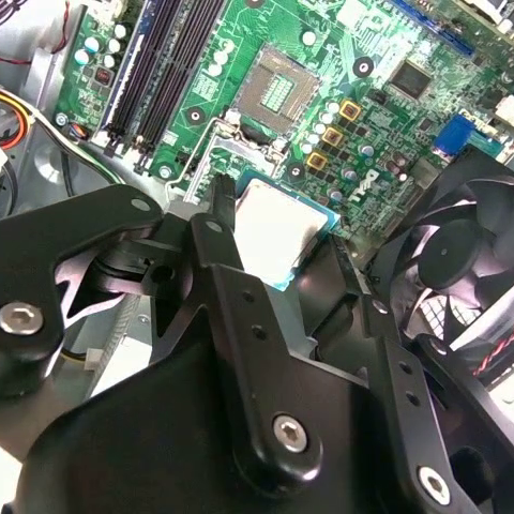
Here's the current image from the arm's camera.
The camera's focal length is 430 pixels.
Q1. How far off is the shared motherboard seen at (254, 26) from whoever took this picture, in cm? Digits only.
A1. 24.2

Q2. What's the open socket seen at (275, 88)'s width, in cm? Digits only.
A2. 4.0

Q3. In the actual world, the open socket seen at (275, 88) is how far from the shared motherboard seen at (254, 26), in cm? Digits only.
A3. 3.6

